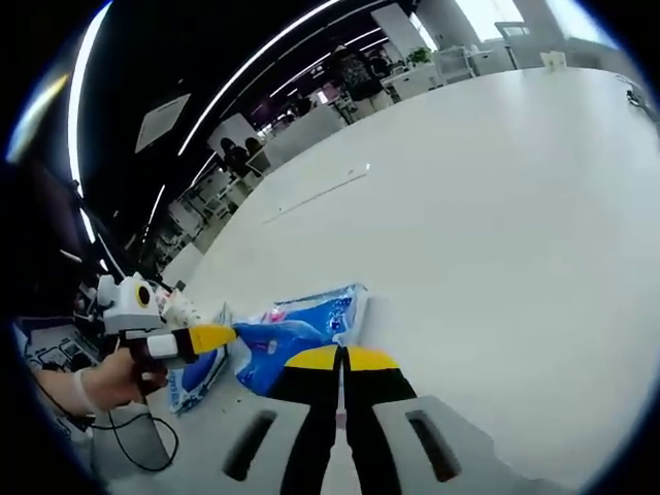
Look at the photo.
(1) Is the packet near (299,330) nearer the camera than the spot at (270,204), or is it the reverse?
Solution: The packet near (299,330) is nearer.
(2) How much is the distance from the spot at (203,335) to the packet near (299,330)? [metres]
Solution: I'd say 0.093 m.
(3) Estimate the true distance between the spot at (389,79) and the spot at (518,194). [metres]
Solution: It comes to 2.910 m.
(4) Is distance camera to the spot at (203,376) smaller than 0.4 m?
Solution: Yep
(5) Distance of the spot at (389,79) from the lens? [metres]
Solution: It's about 2.081 m away.
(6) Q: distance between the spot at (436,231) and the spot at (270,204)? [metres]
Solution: My estimate is 0.517 m.
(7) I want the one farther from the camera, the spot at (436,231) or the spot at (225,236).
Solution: I think the spot at (225,236).
